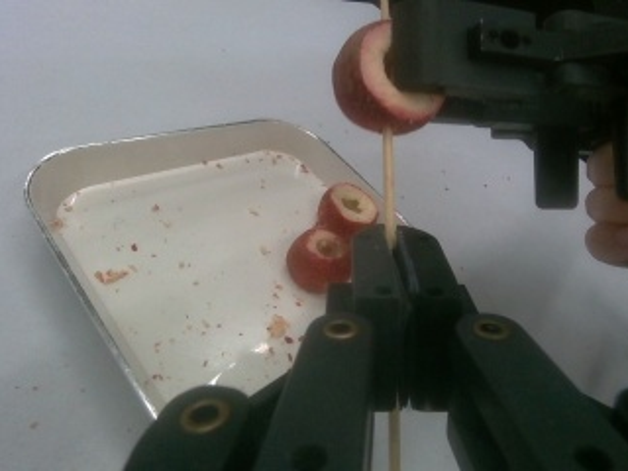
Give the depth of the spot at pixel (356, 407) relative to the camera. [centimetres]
5.5 cm

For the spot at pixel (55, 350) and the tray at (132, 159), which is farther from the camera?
the tray at (132, 159)

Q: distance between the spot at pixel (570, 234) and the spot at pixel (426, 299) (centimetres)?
30.0 cm

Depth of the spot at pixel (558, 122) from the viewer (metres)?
0.142 m

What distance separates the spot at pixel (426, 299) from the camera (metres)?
0.079 m

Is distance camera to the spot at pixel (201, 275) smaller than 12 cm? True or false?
false

